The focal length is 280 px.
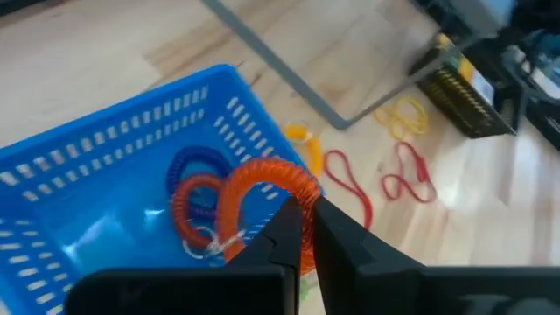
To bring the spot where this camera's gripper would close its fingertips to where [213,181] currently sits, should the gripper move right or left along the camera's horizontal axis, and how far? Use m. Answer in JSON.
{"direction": "left", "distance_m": 0.057}

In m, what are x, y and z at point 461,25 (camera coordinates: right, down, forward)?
(0.247, -0.185, 0.386)

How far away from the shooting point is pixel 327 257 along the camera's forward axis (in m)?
0.08

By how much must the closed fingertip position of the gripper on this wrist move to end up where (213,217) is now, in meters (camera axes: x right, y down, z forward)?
(-0.057, 0.021, 0.087)

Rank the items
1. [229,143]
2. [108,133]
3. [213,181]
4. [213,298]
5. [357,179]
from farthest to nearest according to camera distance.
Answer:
[357,179]
[229,143]
[213,181]
[108,133]
[213,298]

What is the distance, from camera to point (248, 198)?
0.22 m

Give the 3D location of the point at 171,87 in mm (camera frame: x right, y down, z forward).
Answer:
(-65, -43, 166)

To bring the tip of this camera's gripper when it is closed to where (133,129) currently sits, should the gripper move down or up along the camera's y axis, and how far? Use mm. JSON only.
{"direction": "up", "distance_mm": 37}

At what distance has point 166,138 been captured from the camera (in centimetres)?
20.6

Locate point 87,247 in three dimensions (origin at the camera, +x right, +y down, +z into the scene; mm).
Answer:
(-115, 52, 167)

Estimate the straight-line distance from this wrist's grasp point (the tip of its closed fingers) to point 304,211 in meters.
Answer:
0.02

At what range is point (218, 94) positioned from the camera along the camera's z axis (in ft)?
0.65

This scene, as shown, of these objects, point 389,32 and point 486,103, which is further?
point 389,32

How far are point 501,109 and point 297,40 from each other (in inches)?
11.91

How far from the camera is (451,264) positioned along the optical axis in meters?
0.29

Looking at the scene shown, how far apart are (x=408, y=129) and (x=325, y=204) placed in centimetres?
28.0

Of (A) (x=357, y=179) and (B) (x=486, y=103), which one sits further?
(B) (x=486, y=103)

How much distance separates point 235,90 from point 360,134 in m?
0.16

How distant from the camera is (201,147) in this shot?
0.21m

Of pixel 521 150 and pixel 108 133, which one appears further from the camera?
pixel 521 150

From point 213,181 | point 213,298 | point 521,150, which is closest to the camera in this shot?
point 213,298

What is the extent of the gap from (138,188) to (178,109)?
0.06 meters

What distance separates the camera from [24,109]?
180mm

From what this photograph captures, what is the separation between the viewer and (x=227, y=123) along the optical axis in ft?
0.70

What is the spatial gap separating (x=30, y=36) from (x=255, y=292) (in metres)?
0.26

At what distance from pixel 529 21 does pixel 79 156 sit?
0.57 metres

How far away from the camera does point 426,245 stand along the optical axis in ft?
0.94
